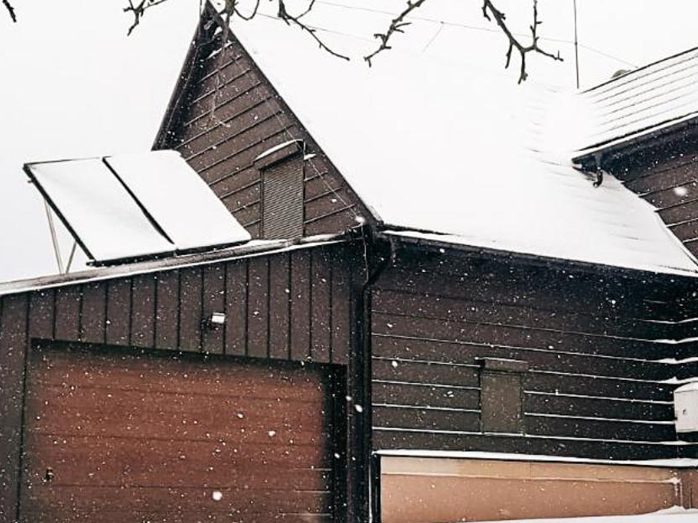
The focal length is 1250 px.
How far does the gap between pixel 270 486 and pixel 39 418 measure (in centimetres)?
296

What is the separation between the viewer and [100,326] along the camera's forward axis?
13.3 meters

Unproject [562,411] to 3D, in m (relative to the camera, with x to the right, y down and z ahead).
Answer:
(2.82, 1.98, 16.43)

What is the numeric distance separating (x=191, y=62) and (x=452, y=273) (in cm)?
629

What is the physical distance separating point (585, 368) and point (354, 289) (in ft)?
11.8

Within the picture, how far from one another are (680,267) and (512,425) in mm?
3410

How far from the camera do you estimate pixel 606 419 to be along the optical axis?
16.8 m

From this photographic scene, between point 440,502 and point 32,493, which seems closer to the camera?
point 32,493

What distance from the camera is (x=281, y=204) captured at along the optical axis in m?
17.4

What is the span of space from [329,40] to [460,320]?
284 inches

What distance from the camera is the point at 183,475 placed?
13.9 m

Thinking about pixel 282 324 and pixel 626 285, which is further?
pixel 626 285

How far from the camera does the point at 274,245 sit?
575 inches

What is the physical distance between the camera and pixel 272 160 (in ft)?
57.8

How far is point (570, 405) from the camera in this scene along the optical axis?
1652 cm

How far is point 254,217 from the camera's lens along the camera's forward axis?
59.6ft

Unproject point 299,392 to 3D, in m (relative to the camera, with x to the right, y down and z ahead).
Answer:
(-0.59, 1.58, 14.92)

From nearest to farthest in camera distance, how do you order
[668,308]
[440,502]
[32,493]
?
[32,493] < [440,502] < [668,308]

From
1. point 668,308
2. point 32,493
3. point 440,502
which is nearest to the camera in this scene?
point 32,493

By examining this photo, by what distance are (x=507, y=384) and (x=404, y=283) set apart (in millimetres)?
1981

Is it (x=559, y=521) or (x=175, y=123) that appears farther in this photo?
(x=175, y=123)

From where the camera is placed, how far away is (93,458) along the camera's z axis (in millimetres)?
13305

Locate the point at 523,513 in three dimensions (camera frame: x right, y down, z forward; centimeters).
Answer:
(220, 319, 1569)
